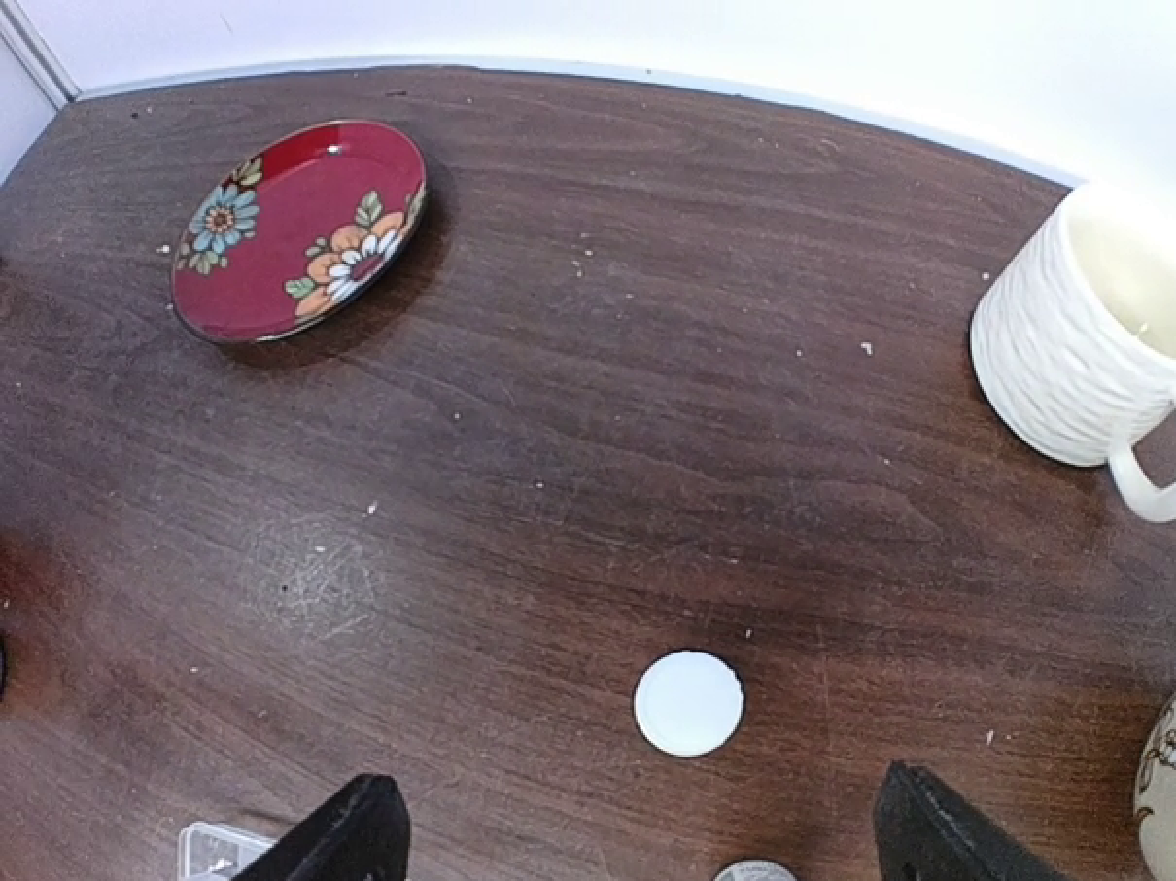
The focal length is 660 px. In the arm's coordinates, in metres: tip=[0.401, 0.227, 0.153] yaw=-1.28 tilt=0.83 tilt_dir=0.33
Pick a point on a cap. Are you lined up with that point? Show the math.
Cap: pixel (689, 699)
Spot straight below the gripper: (660, 772)
Offset right in the image ≈ 0.010 m
Offset up in the image ≈ 0.023 m
Image right, in the arm's axes = (cos(yaw), sin(yaw)) = (cos(-1.28), sin(-1.28)) = (0.287, -0.958)
Image up, in the arm's axes = (-sin(yaw), cos(yaw)) = (0.958, 0.287)
Move = offset right × image right + offset up × image up = 0.010 × (0.287, -0.958) + 0.023 × (0.958, 0.287) = (0.025, -0.003) m
Target = tip + move = (0.401, 0.227) + (0.025, -0.003) = (0.426, 0.224) m
Distance to move = √(0.025² + (-0.003)²) = 0.025 m
Lined up (within 0.02 m)? 0.025 ≥ 0.02, so no
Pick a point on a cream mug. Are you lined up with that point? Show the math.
Cream mug: pixel (1103, 325)
Spot straight below the gripper: (660, 772)
Offset right in the image ≈ 0.164 m
Offset up in the image ≈ 0.129 m
Image right, in the arm's axes = (cos(yaw), sin(yaw)) = (cos(-1.28), sin(-1.28)) = (0.287, -0.958)
Image up, in the arm's axes = (-sin(yaw), cos(yaw)) = (0.958, 0.287)
Move = offset right × image right + offset up × image up = 0.164 × (0.287, -0.958) + 0.129 × (0.958, 0.287) = (0.171, -0.120) m
Target = tip + move = (0.401, 0.227) + (0.171, -0.120) = (0.572, 0.107) m
Distance to move = √(0.171² + (-0.120)²) = 0.209 m
Lined up (within 0.02 m)? 0.209 ≥ 0.02, so no
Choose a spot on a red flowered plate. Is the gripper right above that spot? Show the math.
Red flowered plate: pixel (313, 214)
Spot straight below the gripper: (660, 772)
Offset right in the image ≈ -0.180 m
Offset up in the image ≈ 0.269 m
Image right, in the arm's axes = (cos(yaw), sin(yaw)) = (cos(-1.28), sin(-1.28)) = (0.287, -0.958)
Image up, in the arm's axes = (-sin(yaw), cos(yaw)) = (0.958, 0.287)
Move = offset right × image right + offset up × image up = -0.180 × (0.287, -0.958) + 0.269 × (0.958, 0.287) = (0.206, 0.250) m
Target = tip + move = (0.401, 0.227) + (0.206, 0.250) = (0.607, 0.477) m
Distance to move = √(0.206² + 0.250²) = 0.324 m
Lined up (within 0.02 m)? 0.324 ≥ 0.02, so no
